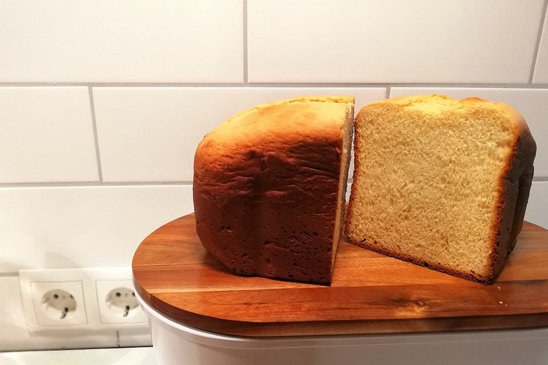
What would a ruler say the subway tile at (175,124) is, lengthwise in mm? Digits only.
=> 298
whats closer to the camera the white electrical outlet at (80,299) or the loaf of bread at (440,182)
=> loaf of bread
distance the white electrical outlet at (80,299) and the subway tile at (175,124)
In mm, please. Digits only.
=> 223
Can you tell whether the loaf of bread at (440,182) is broader than 100 mm? (yes/no)
=> yes
